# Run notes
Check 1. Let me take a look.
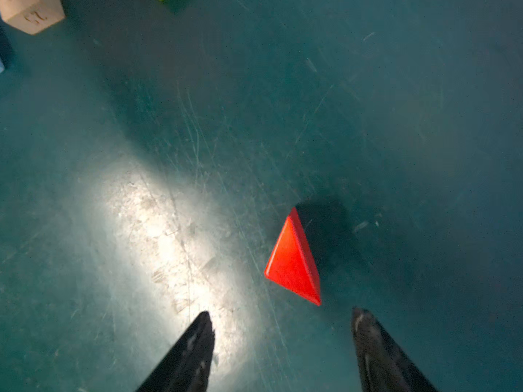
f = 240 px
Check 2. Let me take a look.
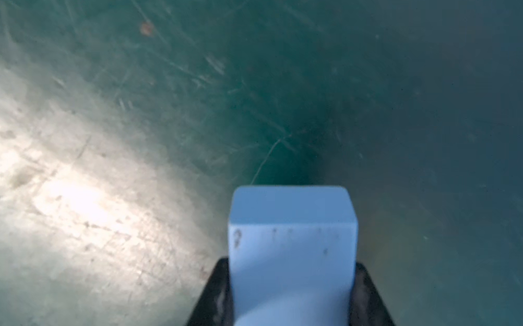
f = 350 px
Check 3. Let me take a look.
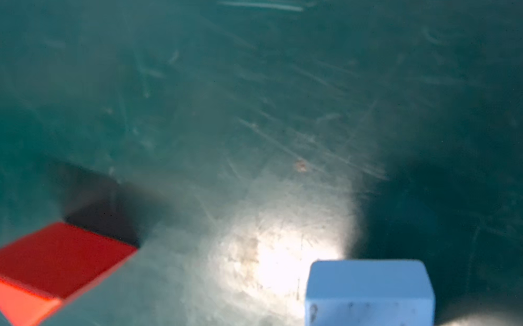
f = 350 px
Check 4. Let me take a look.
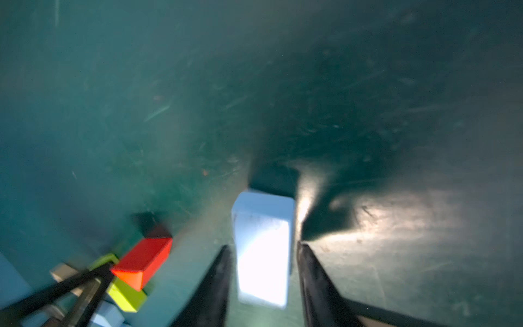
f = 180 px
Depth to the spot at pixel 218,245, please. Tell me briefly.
Maybe 128 mm.

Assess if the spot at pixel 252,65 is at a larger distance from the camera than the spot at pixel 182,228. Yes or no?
no

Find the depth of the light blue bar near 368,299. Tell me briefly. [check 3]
74 mm or so.

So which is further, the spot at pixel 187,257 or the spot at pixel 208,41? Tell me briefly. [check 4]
The more distant is the spot at pixel 187,257.

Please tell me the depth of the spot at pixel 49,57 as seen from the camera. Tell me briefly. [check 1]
153 mm from the camera.

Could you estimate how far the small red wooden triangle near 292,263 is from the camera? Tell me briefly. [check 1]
I'd estimate 105 mm.

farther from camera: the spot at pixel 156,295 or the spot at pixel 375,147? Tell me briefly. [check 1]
The spot at pixel 156,295 lies farther out.

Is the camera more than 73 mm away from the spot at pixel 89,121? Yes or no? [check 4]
yes

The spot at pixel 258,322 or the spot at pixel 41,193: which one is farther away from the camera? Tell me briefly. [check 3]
The spot at pixel 41,193 sits farther back.

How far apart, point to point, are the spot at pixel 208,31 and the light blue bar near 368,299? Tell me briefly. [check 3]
They're about 78 mm apart.

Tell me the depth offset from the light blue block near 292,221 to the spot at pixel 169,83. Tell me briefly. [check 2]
Estimated 22 mm.

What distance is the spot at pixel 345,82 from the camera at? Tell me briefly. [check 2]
Depth: 107 mm.

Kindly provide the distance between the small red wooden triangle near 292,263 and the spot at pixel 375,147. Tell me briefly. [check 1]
Somewhere around 70 mm.

